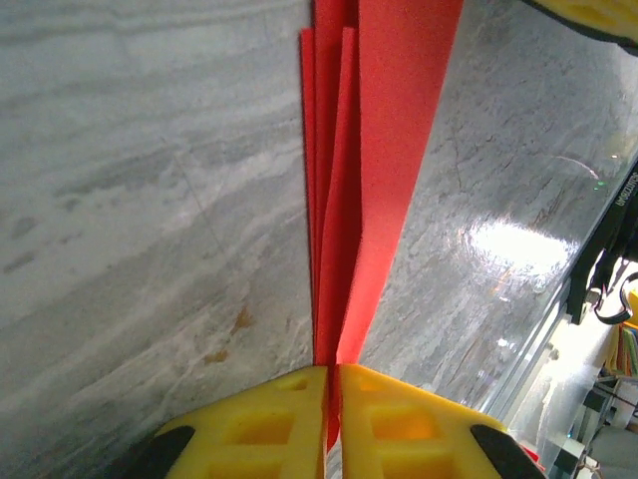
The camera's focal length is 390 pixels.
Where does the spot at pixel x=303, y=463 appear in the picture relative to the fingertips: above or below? Below.
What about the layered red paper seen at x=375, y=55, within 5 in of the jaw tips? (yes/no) Yes.
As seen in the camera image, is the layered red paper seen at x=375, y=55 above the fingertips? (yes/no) Yes.
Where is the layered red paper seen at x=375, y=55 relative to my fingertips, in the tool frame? 0.3 in to the right, 2.8 in up and 0.5 in forward.
